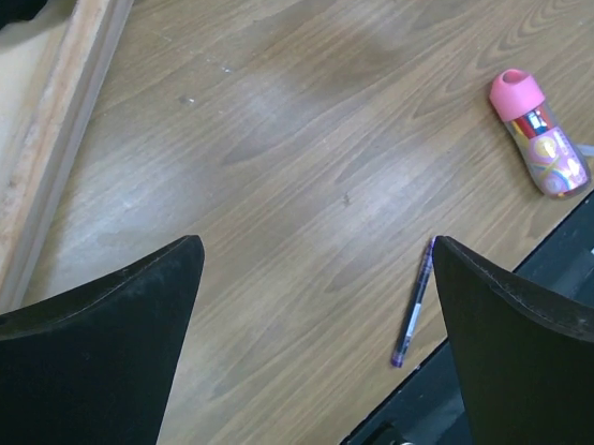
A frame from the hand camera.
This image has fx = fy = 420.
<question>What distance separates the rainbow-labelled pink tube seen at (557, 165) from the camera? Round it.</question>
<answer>15 inches</answer>
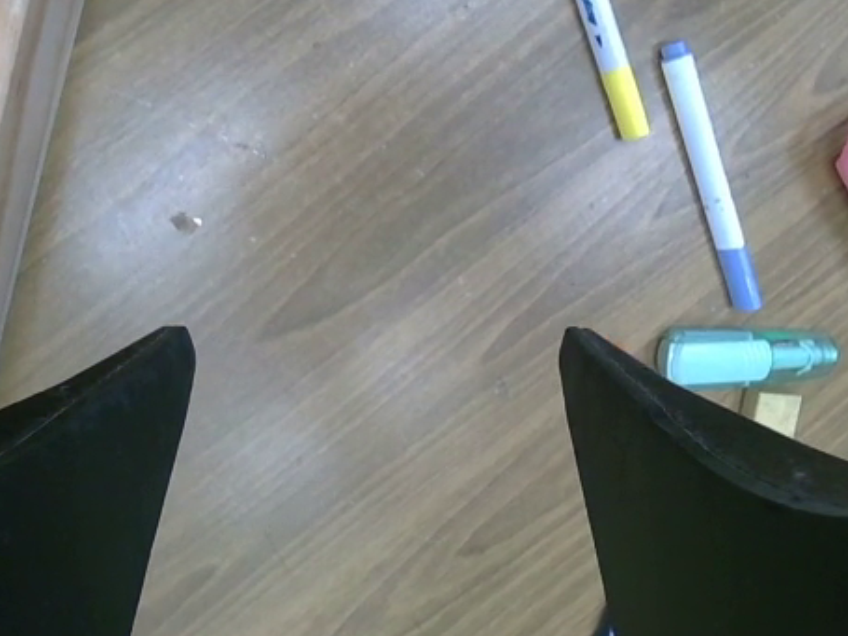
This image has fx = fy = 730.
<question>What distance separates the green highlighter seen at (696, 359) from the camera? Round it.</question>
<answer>13 inches</answer>
